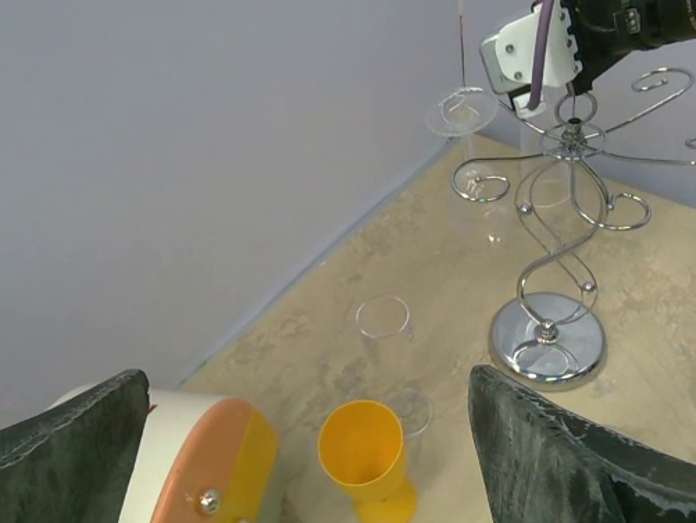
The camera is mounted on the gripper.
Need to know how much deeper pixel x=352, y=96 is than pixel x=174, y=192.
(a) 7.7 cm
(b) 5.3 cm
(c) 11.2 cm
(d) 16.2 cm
d
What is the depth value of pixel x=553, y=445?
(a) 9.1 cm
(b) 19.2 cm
a
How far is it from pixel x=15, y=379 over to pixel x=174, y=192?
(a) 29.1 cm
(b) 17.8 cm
a
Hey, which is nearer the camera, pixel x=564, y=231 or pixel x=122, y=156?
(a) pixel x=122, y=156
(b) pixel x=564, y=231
a
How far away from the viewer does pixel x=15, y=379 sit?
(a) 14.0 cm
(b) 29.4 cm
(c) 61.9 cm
c
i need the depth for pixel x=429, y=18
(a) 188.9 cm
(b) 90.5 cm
b
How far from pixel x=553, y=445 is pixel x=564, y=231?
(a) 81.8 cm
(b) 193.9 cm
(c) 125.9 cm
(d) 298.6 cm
a
